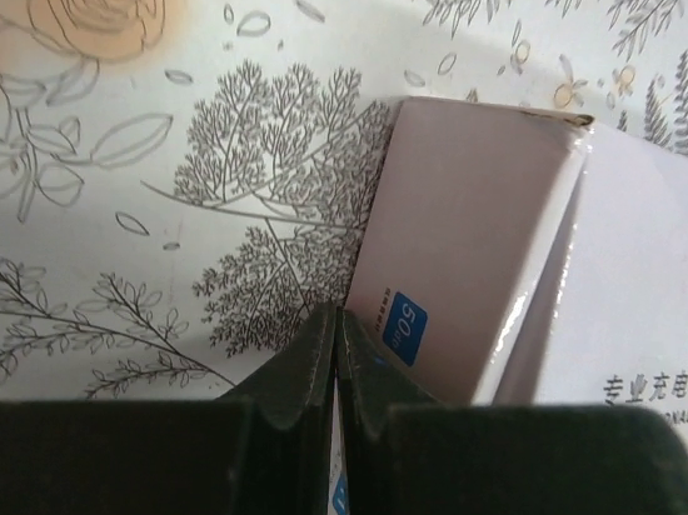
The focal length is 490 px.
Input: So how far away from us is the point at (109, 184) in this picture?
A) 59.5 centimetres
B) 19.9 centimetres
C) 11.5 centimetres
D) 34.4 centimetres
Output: C) 11.5 centimetres
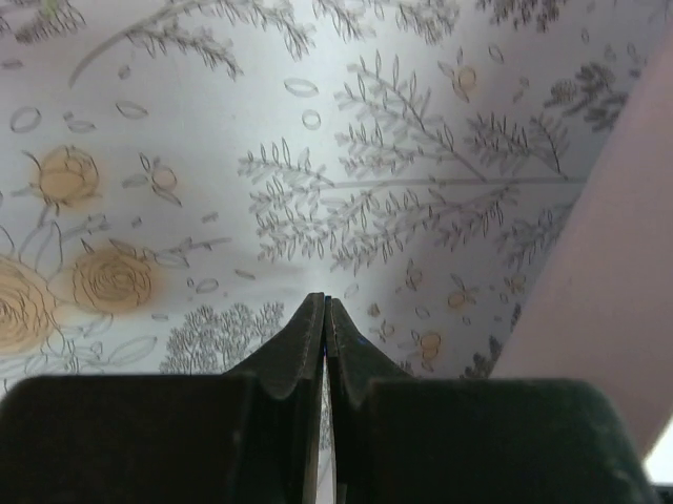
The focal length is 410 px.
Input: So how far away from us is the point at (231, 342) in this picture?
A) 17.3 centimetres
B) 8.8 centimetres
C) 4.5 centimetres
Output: A) 17.3 centimetres
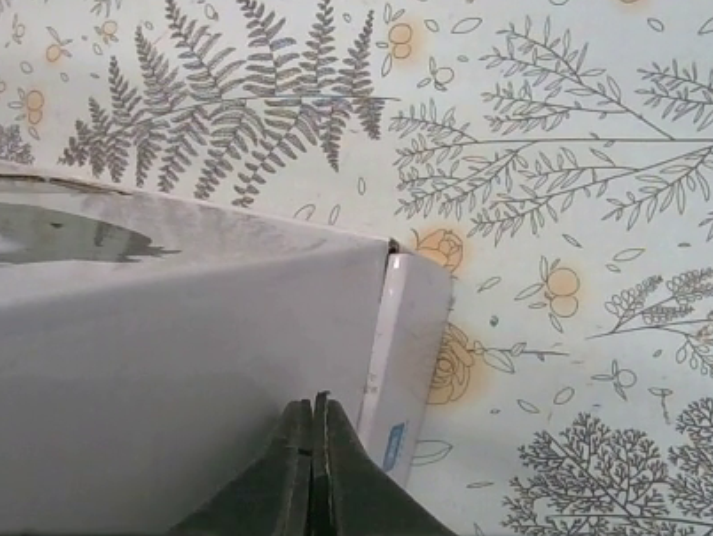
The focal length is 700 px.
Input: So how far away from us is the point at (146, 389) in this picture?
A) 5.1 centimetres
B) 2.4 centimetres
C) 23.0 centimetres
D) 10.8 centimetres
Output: D) 10.8 centimetres
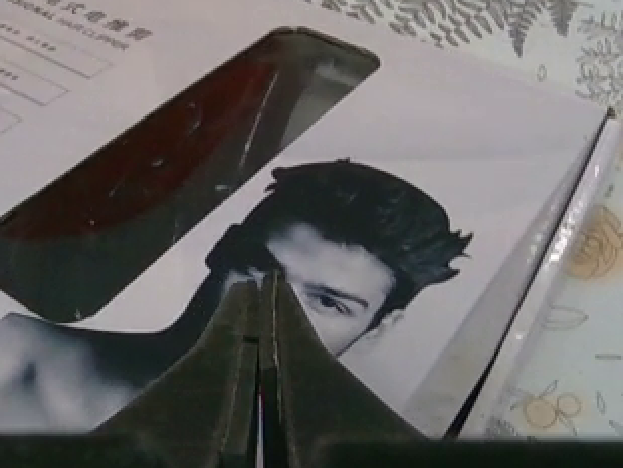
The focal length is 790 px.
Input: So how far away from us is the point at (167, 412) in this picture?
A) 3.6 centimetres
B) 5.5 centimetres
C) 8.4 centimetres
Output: C) 8.4 centimetres
